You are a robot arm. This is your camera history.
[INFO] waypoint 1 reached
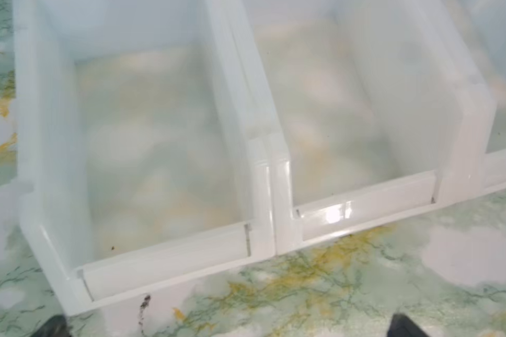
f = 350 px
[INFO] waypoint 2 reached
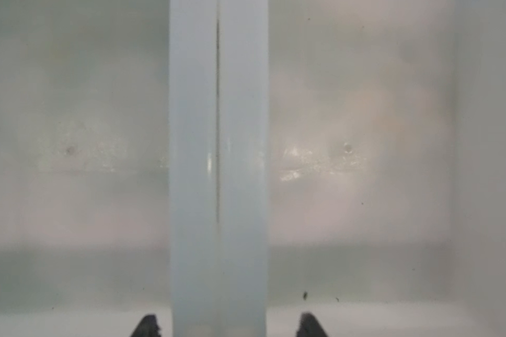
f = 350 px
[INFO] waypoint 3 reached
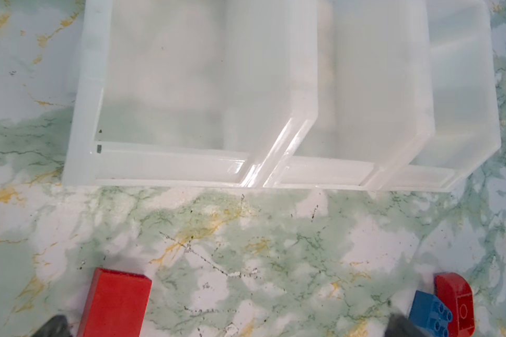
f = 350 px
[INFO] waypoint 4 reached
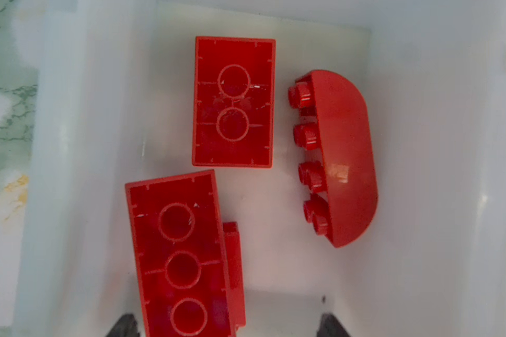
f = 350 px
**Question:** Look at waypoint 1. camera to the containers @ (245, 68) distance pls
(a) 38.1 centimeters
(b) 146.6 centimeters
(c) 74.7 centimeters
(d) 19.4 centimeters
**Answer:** (d) 19.4 centimeters

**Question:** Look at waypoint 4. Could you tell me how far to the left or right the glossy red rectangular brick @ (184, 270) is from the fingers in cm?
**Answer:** Left 1.3 centimeters

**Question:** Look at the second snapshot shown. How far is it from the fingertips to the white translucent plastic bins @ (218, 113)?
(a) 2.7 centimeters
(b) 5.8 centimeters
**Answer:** (b) 5.8 centimeters

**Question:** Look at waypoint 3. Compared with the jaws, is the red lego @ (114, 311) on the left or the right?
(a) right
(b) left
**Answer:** (b) left

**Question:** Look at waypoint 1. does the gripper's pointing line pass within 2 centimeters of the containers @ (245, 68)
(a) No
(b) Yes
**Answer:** (a) No

